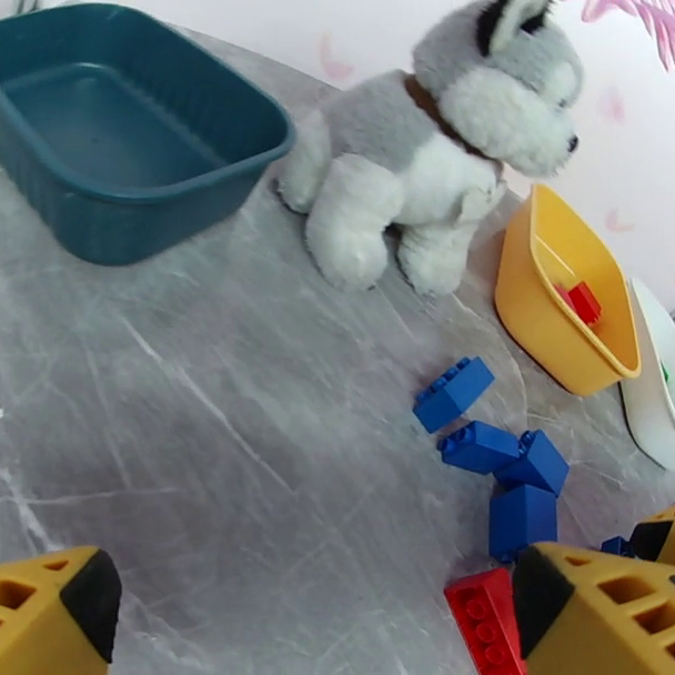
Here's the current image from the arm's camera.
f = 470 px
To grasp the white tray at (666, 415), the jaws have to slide right.
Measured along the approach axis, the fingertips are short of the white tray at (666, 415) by 23 cm.
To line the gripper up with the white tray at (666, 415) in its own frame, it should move 35 cm right and 14 cm down.
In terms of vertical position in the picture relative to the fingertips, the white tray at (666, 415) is further up.
